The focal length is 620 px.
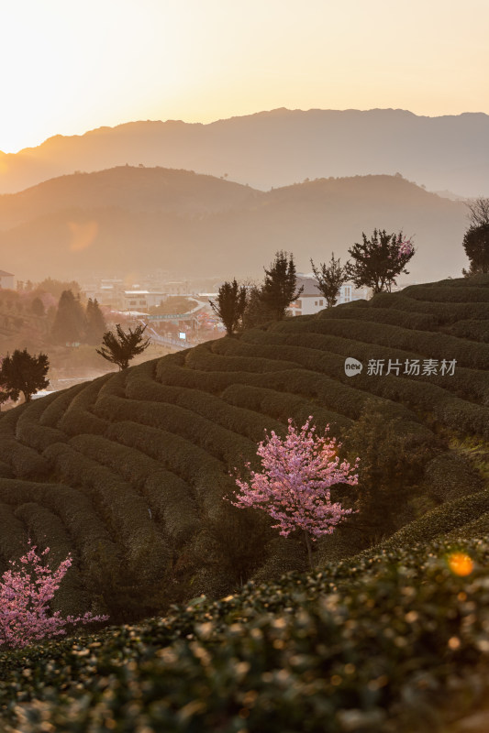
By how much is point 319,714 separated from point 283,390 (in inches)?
1447

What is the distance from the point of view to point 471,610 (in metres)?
6.75

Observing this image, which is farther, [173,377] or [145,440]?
[173,377]

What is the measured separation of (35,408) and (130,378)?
31.9 ft

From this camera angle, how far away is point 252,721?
19.9 ft

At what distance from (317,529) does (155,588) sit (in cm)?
687

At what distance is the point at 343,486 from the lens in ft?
98.8

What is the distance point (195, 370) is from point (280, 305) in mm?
22430

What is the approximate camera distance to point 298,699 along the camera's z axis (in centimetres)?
605

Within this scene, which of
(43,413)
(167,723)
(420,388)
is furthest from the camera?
(43,413)

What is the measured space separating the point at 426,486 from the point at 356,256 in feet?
142

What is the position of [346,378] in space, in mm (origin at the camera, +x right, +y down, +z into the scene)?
(6742, 820, 40969)

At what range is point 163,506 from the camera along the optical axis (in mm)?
32375

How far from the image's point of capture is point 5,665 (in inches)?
620

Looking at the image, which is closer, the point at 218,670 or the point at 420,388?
the point at 218,670

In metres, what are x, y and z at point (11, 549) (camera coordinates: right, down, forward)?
(-11.94, 9.38, 31.70)

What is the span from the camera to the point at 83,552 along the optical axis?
30500 mm

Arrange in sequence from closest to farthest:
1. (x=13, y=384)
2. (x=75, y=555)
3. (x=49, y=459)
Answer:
(x=75, y=555) → (x=49, y=459) → (x=13, y=384)

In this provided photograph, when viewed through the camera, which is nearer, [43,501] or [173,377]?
[43,501]

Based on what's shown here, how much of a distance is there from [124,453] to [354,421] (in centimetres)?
1471

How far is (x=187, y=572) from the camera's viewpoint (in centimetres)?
2702

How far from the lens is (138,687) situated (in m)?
6.85

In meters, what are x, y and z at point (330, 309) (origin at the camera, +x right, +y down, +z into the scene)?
(7.86, -5.23, 56.41)
